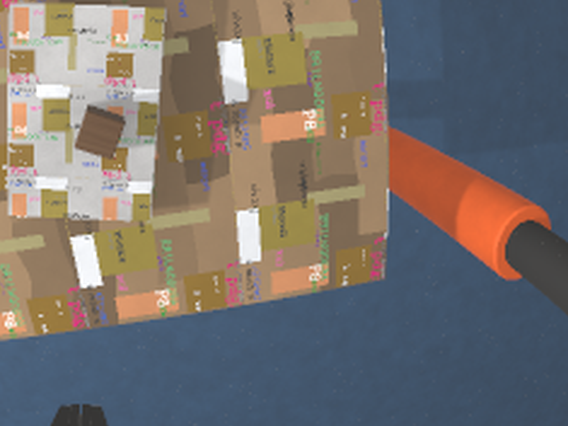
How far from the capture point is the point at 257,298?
0.55m

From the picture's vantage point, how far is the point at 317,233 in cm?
53.9

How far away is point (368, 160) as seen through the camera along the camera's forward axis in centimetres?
52.8

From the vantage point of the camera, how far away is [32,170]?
0.41 metres

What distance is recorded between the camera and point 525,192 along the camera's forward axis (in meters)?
1.73

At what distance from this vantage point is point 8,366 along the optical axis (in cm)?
142.8

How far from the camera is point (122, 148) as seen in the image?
1.398 ft

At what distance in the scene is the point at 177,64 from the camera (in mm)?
445
